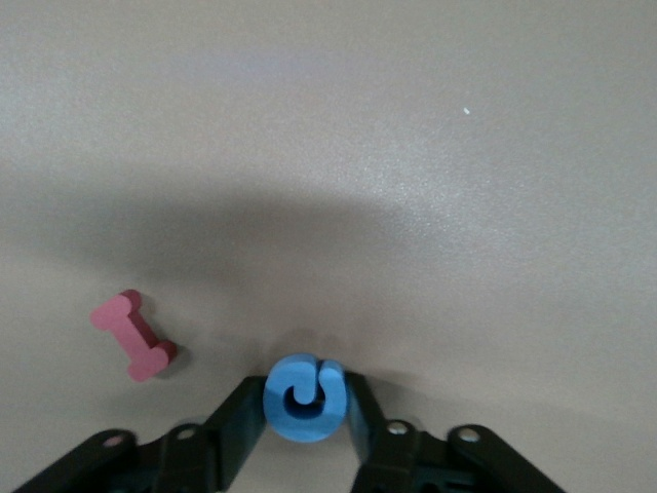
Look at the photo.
Prompt: how far away is the rounded blue letter near (304, 397) from the camera in this shot
Report lengths in inches.
Response: 5.3 inches

Prompt: For this image, determine the depth of the surface at (153, 159). Report lengths in inches.
Response: 5.5 inches

Prompt: How much distance separates the camera from the surface at (250, 112), in inches?
Response: 5.5 inches

